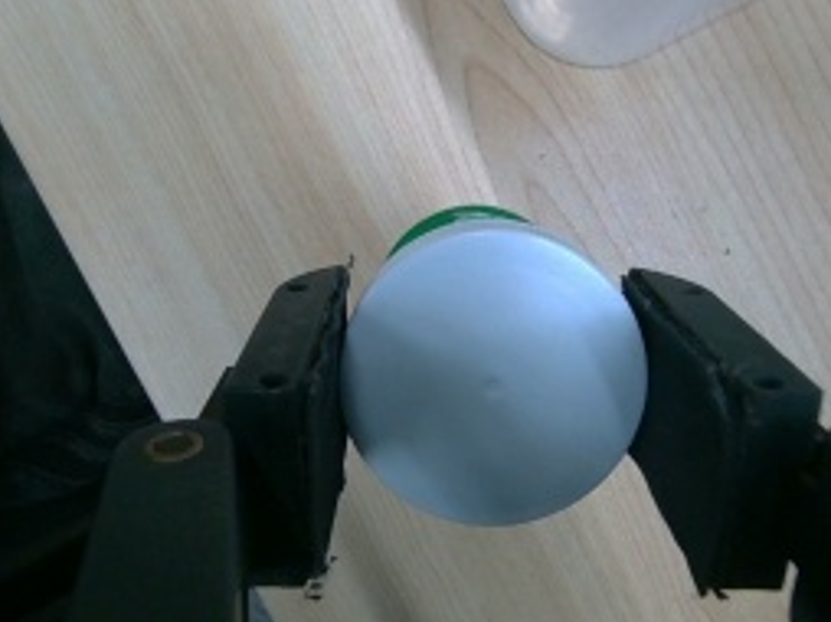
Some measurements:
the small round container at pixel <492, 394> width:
37 mm
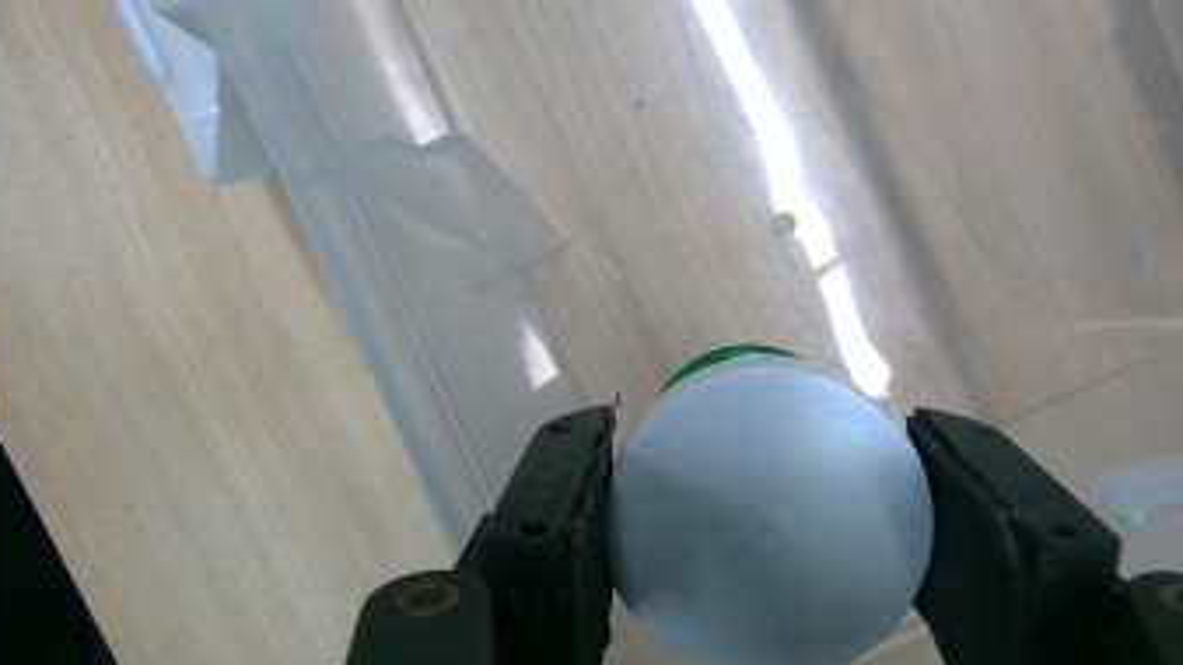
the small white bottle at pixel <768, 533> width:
37 mm
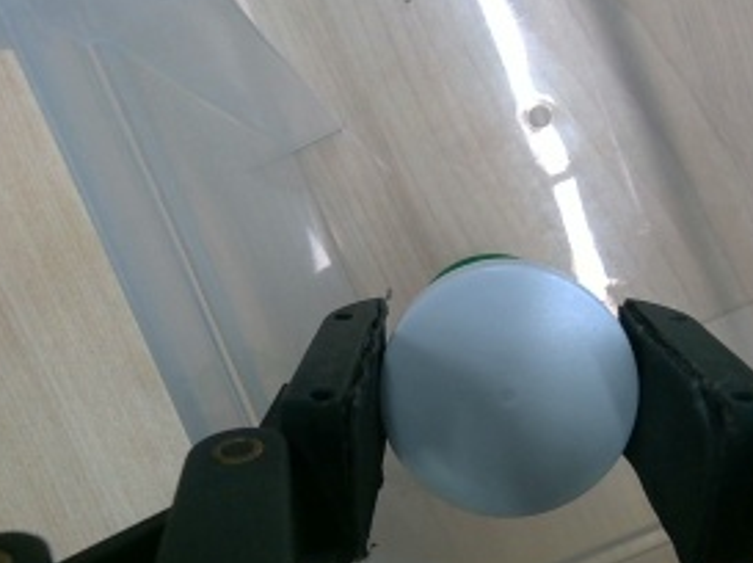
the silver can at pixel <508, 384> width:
37 mm
